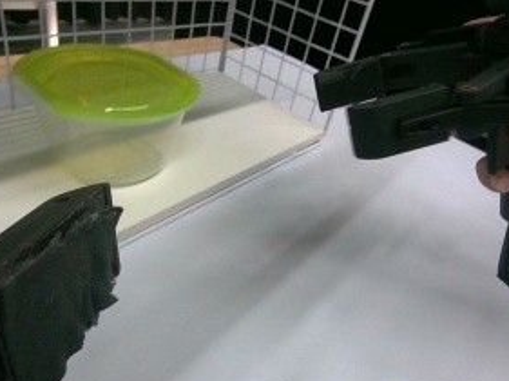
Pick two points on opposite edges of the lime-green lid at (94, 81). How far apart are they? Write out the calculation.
True span ≈ 10.4 cm
Edges: (24, 81), (198, 81)
Span in the image = 198 - 24 = 174 px
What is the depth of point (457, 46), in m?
0.215
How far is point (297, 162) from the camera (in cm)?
37.6
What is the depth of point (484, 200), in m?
0.407
